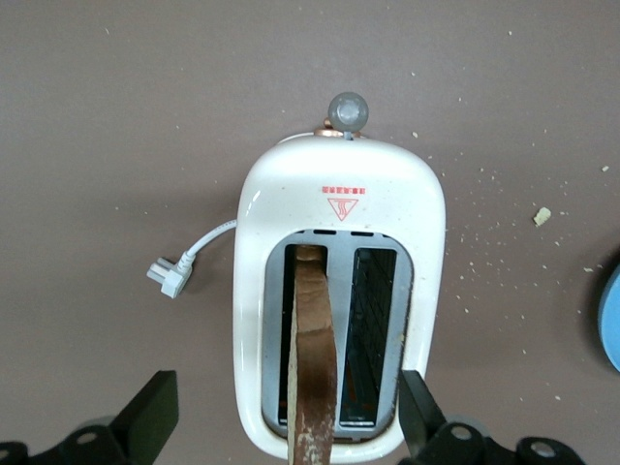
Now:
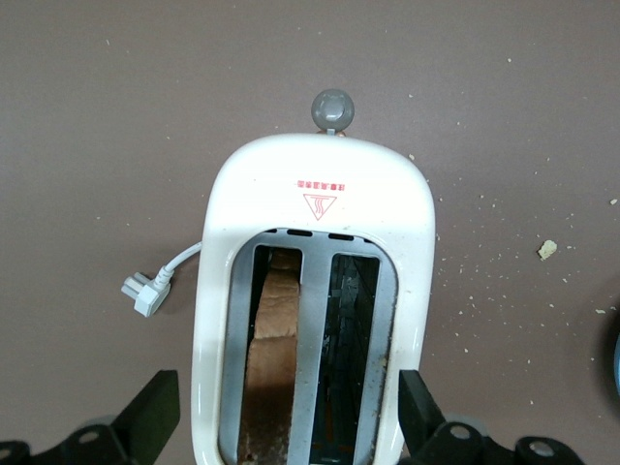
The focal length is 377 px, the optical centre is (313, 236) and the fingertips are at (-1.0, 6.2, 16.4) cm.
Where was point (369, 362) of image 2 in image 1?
[389, 338]
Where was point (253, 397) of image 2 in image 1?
[305, 384]
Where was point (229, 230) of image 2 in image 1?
[261, 234]
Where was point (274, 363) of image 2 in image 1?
[319, 355]
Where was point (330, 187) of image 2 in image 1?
[352, 191]
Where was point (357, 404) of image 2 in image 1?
[376, 369]
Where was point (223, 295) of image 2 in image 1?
[259, 291]
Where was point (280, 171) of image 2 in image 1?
[305, 179]
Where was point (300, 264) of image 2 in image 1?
[325, 258]
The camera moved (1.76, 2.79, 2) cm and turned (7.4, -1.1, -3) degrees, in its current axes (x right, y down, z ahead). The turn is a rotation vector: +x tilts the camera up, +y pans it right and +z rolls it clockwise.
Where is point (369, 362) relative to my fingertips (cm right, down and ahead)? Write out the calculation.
In image 1: (389, 338)
Lens distortion: small
Without the rotation = (389, 338) rotated by (-7.4, 1.1, 3) degrees = (393, 397)
Disparity in y = 397 - 362 = 35 px
Pixels from centre = 397 - 236 = 161 px
Depth = (focal length * move down - pixels from centre * move ahead) / disparity = (377 * 2.79 - 161 * 2) / 35 = (1051.83 - 322) / 35 = 729.83 / 35 = 20.9 cm
Right of the camera = (x - centre x) * depth / focal length = (369 - 313) * 20.9 / 377 = 3.1 cm
Down from the camera = (y - centre y) * depth / focal length = (362 - 236) * 20.9 / 377 = 7.0 cm
Offset = (right, down, depth) - fingertips = (3.1, 7.0, 20.9) - (-1.0, 6.2, 16.4) = (4.1, 0.8, 4.5) cm
Would the fingertips close on that exact spot? no
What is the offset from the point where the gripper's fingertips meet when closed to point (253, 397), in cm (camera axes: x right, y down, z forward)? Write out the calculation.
In image 1: (305, 384)
Lens distortion: small
Without the rotation = (305, 384) rotated by (-7.4, 1.1, 3) degrees = (302, 443)
Disparity in x = 302 - 253 = 49 px
Pixels from centre = 302 - 313 = -11 px
Depth = (focal length * move right - pixels from centre * move ahead) / disparity = (377 * 1.76 - (-11) * 2) / 49 = (663.52 - (-22)) / 49 = 685.52 / 49 = 14.0 cm
Right of the camera = (x - centre x) * depth / focal length = (253 - 313) * 14.0 / 377 = -2.2 cm
Down from the camera = (y - centre y) * depth / focal length = (397 - 236) * 14.0 / 377 = 6.0 cm
Offset = (right, down, depth) - fingertips = (-2.2, 6.0, 14.0) - (-1.0, 6.2, 16.4) = (-1.2, -0.2, -2.4) cm
Would the fingertips close on that exact spot? yes
